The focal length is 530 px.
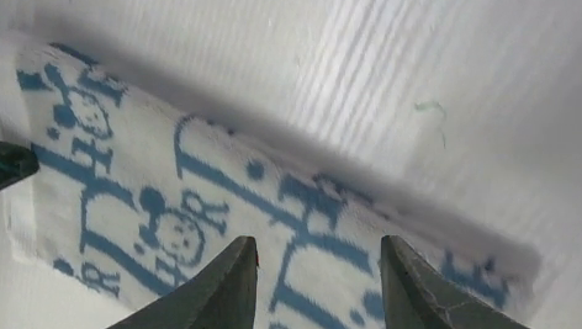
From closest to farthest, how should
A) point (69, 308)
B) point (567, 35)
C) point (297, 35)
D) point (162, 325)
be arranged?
point (162, 325)
point (567, 35)
point (297, 35)
point (69, 308)

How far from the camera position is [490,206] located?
17.9 cm

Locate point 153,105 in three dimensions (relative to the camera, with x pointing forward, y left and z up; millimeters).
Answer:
(228, 57, 25)

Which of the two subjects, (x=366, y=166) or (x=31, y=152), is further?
(x=31, y=152)

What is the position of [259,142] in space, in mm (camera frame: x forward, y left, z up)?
(216, 12, 9)

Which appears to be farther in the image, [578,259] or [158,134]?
[158,134]

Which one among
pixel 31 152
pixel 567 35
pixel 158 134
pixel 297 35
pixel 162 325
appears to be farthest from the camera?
pixel 31 152

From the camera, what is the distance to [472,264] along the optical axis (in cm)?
18.6

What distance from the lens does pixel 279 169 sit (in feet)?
0.688

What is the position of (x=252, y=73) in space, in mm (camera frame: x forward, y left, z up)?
(209, 14, 35)

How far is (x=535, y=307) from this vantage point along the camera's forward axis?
0.597ft

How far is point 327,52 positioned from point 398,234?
0.071m

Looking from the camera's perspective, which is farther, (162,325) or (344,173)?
(344,173)

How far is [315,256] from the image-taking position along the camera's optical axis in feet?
0.698

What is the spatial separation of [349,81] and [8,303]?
29.6 centimetres

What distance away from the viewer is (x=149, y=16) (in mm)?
224

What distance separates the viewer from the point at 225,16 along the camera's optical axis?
207mm

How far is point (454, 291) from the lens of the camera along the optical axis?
99mm

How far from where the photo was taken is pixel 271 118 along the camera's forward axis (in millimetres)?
211

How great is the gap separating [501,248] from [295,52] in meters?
0.102

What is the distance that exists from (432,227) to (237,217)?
8.1 cm

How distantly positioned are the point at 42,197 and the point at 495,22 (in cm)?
23.3

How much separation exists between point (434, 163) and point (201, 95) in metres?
0.100
